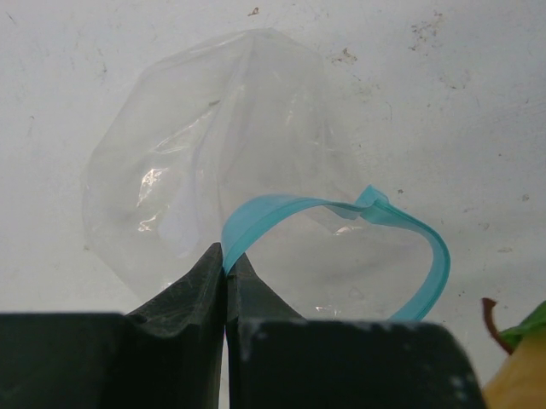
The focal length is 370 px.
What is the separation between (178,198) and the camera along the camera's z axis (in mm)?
349

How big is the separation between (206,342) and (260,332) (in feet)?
0.156

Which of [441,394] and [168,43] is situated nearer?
[441,394]

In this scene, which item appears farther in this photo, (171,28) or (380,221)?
(171,28)

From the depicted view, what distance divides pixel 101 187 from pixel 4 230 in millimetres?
127

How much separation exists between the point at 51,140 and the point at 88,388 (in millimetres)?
414

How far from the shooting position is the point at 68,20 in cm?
37.3

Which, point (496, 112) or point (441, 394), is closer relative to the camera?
point (441, 394)

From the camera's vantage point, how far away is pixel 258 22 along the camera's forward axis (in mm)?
346

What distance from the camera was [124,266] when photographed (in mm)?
354

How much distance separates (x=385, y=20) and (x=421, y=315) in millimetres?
255

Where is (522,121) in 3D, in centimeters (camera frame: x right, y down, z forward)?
(20.0, -6.7, 31.3)

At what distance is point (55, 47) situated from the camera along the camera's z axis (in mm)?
374

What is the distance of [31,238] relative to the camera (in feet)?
1.211

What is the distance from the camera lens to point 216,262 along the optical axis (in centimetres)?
11.7

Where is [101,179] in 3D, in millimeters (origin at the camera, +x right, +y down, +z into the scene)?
(-175, -26, 361)

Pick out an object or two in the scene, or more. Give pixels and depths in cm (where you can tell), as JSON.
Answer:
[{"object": "zipper", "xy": [282, 207]}, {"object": "zip-top bag", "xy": [223, 153], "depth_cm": 34.5}]

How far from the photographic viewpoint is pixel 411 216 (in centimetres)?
32.1
